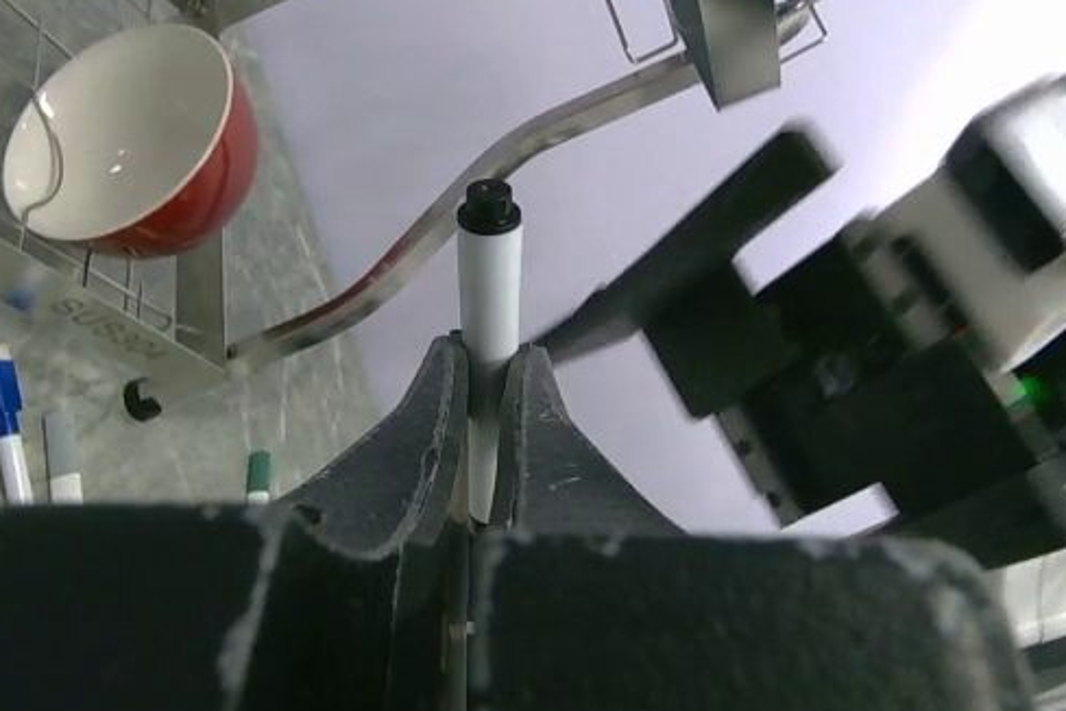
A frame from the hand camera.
Can I get the width of the red bowl? Give it in centimeters. Leave out the unit. 11.6
How far from the camera would you say the red bowl is? Give it in centimeters. Leave out the unit. 41.5
